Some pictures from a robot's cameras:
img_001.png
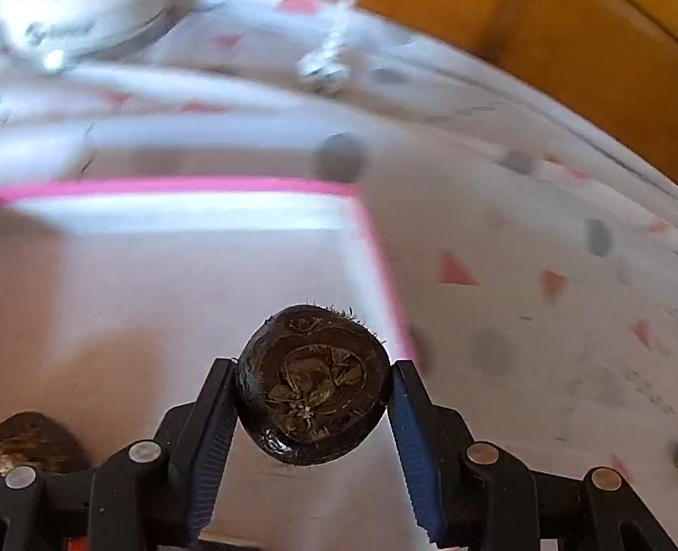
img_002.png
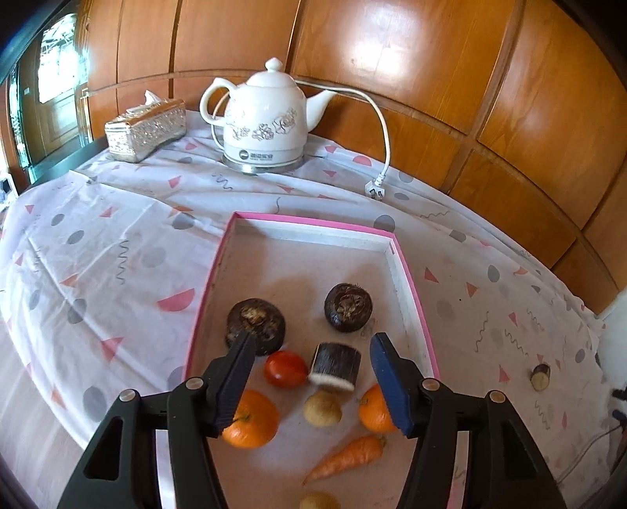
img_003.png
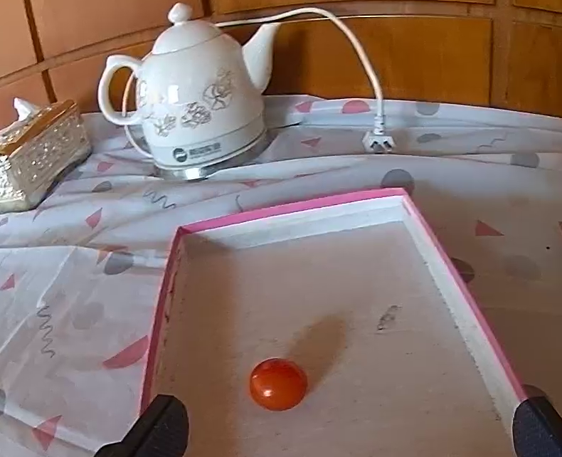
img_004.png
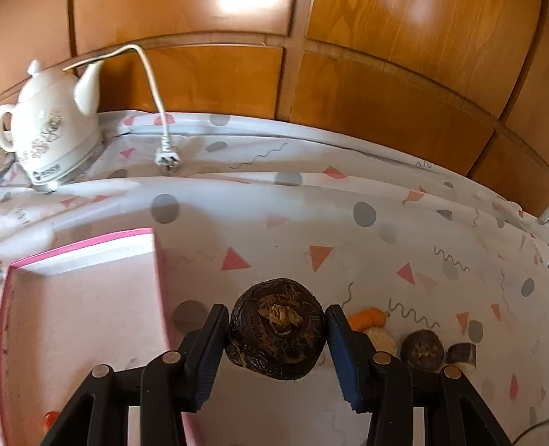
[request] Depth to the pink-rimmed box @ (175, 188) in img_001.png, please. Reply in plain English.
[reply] Relative to the camera, the pink-rimmed box @ (175, 188) in img_001.png sits at a depth of 183 millimeters.
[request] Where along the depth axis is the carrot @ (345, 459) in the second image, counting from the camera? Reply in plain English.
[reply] From where the picture was taken, the carrot @ (345, 459) in the second image is about 126 millimeters away.
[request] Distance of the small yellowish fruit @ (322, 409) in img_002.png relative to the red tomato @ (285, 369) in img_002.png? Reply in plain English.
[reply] The distance of the red tomato @ (285, 369) in img_002.png from the small yellowish fruit @ (322, 409) in img_002.png is about 39 millimeters.
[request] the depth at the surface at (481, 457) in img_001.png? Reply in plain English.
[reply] In camera coordinates, the surface at (481, 457) in img_001.png has a depth of 74 millimeters.
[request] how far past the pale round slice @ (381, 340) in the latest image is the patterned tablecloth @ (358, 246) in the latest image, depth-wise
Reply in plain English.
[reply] From the viewpoint, the patterned tablecloth @ (358, 246) in the latest image is farther than the pale round slice @ (381, 340) in the latest image by approximately 93 millimeters.
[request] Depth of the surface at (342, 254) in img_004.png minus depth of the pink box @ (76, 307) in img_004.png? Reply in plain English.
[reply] From the camera, the surface at (342, 254) in img_004.png is more distant than the pink box @ (76, 307) in img_004.png by 87 millimeters.
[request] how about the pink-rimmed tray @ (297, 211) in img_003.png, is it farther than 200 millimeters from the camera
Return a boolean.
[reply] true
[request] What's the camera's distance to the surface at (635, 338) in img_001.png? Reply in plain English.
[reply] The surface at (635, 338) in img_001.png lies at roughly 271 millimeters from the camera.
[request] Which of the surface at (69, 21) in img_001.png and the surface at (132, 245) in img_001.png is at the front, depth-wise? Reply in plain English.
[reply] Checking the surface at (69, 21) in img_001.png against the surface at (132, 245) in img_001.png, the one with less depth is the surface at (132, 245) in img_001.png.
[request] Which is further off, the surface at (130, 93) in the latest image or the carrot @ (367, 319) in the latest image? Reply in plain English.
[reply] Out of the surface at (130, 93) in the latest image and the carrot @ (367, 319) in the latest image, the one further from the camera is the surface at (130, 93) in the latest image.
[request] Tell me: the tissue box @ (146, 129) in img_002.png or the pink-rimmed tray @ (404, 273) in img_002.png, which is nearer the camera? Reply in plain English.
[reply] Depth-wise, of the tissue box @ (146, 129) in img_002.png and the pink-rimmed tray @ (404, 273) in img_002.png, the nearer is the pink-rimmed tray.
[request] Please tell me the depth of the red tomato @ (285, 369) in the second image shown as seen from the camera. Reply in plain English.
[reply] The red tomato @ (285, 369) in the second image shown appears at a camera distance of 158 millimeters.
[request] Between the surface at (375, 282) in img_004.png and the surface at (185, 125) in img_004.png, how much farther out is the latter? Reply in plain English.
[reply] The surface at (185, 125) in img_004.png sits deeper in the scene than the surface at (375, 282) in img_004.png, by 113 millimeters.
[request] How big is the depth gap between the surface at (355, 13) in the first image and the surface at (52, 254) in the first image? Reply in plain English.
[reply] The depth offset of the surface at (355, 13) in the first image relative to the surface at (52, 254) in the first image is 157 millimeters.
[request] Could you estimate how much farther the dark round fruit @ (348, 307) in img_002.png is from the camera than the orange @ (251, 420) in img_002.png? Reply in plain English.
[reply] From the camera, the dark round fruit @ (348, 307) in img_002.png is more distant than the orange @ (251, 420) in img_002.png by 80 millimeters.
